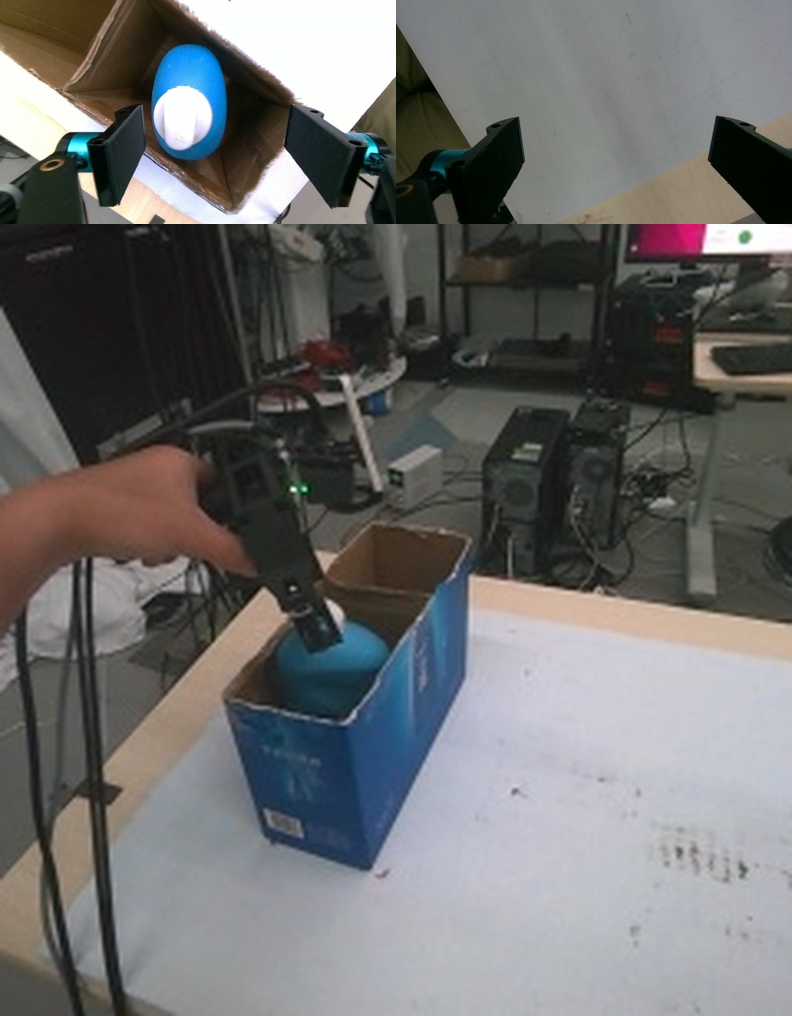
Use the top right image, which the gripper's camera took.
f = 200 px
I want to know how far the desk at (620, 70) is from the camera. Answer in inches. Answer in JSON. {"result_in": 9.1}
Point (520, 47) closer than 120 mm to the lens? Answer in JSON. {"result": false}
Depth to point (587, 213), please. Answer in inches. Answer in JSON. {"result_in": 10.5}
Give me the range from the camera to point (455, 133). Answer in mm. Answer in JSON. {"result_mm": 359}
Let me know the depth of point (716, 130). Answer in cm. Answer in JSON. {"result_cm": 9.5}
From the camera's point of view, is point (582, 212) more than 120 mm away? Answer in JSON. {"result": true}
